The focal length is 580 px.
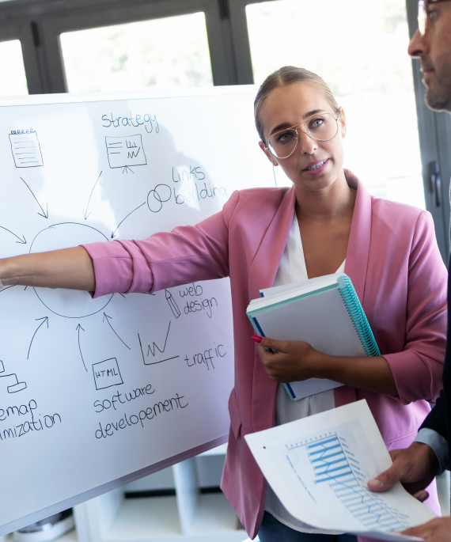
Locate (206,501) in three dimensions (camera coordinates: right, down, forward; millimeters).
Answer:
(-90, 1068, 2697)

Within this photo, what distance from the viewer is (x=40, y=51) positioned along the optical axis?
2.63 m

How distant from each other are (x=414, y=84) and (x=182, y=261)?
5.49 ft

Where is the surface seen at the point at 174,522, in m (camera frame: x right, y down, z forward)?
(-0.22, 1.10, 2.53)

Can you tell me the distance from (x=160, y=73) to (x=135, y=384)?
5.42 ft

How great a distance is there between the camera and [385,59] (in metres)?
2.57

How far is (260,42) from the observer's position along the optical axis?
2604 mm

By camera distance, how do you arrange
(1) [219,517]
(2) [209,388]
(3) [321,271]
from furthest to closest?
(1) [219,517]
(2) [209,388]
(3) [321,271]

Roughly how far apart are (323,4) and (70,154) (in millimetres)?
1655

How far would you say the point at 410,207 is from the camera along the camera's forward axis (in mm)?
1276

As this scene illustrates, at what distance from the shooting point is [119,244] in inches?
52.9

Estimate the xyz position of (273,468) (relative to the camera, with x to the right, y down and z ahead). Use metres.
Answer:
(0.08, 0.32, 0.95)

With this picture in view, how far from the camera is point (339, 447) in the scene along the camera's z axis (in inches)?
39.6

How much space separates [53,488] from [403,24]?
2279mm

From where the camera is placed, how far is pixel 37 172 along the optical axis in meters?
1.37

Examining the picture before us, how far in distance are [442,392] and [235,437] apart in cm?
54

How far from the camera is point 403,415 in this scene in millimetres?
1270

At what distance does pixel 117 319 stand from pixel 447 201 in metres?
1.68

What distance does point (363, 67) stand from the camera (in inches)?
102

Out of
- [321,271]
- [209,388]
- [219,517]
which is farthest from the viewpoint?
[219,517]

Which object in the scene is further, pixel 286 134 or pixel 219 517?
pixel 219 517

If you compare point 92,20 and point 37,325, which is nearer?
point 37,325

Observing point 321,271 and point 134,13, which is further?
point 134,13
